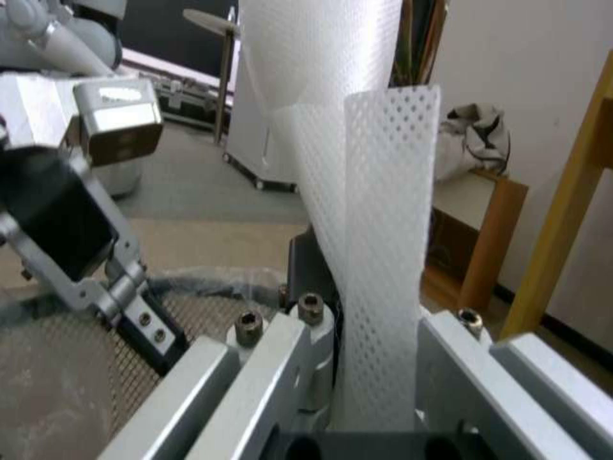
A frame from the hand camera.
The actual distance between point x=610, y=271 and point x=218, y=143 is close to 8.5 feet.
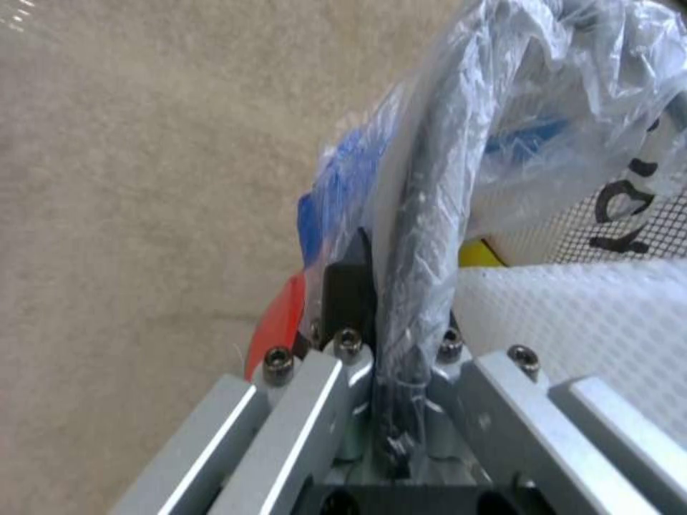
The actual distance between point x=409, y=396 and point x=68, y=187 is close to 1.3 feet.
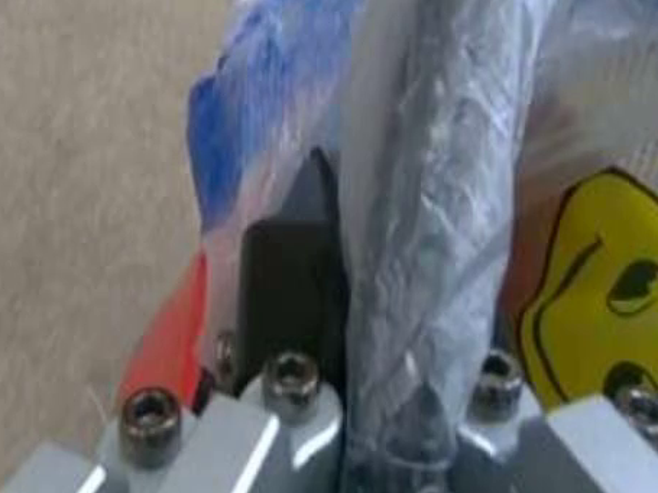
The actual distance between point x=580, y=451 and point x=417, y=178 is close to 0.1 feet.
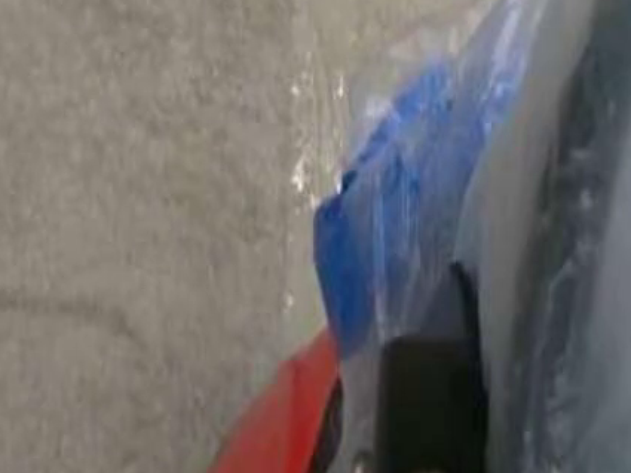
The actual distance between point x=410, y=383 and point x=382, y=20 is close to 1.3 feet.
